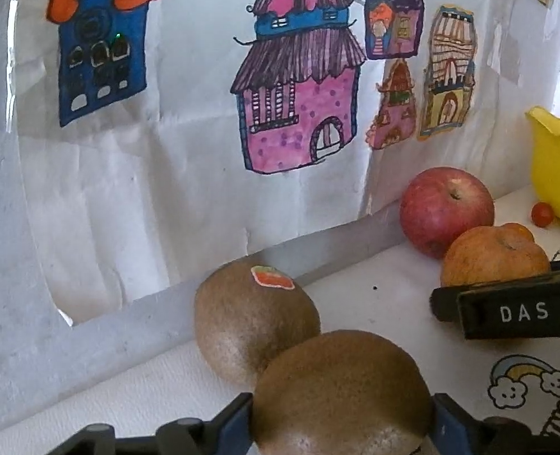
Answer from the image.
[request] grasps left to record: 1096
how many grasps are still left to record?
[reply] 1096 grasps
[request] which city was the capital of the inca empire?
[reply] cusco was the capital of the inca empire.
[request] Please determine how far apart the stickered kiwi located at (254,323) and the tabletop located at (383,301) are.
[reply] 0.103m
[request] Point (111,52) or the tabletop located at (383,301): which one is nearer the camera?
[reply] point (111,52)
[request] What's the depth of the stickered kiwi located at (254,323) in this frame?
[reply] 0.160m
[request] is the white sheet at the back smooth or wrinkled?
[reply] it's wrinkled, with creases running down it.
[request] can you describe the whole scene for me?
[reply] a dark gripper is at the bottom of the view, around a round brown fruit, with another brown fruit carrying a small sticker just behind it. further back on the white surface are a reddish fruit, an orange one and part of something yellow. a white sheet with colourful drawings of houses and towers hangs along the back.
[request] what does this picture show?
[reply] it shows a gripper at a brown fruit on a white surface, with more fruit around and colourful building drawings behind.
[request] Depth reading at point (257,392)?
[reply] 0.128m
